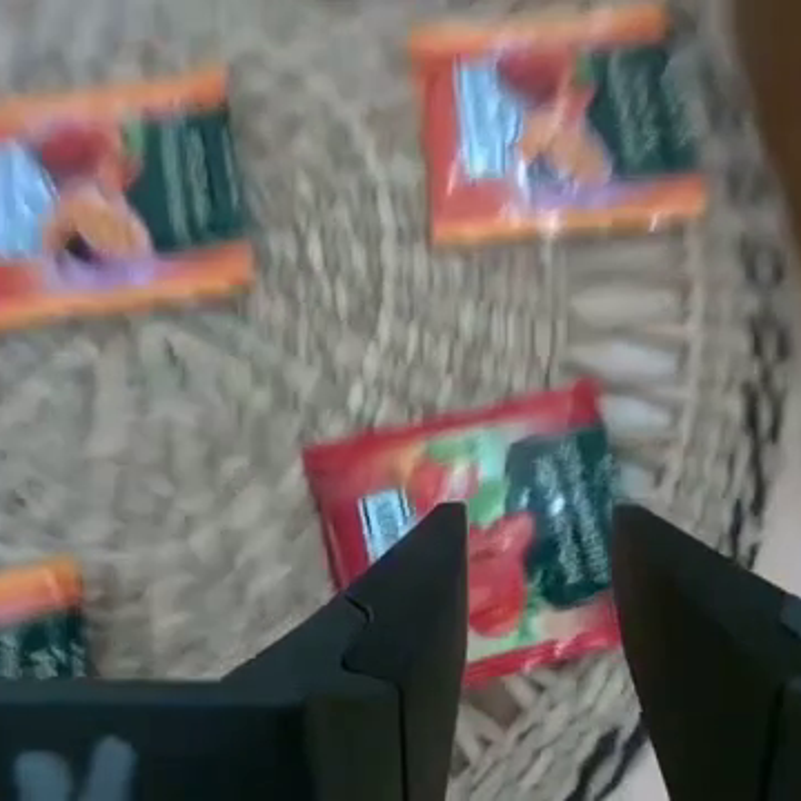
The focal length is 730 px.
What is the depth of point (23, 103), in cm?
19.7
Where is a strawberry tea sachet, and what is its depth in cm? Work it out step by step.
Position in the image: (510, 457)
Opposite edges: (447, 415), (511, 669)
Apparent size = sqrt((511 - 447)^2 + (669 - 415)^2) = 262 px
True size ≈ 6.4 cm
Depth = focal length * true size / apparent size = 730 * 6.4 / 262 = 17.8 cm
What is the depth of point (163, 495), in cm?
18.0
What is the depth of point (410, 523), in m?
0.177
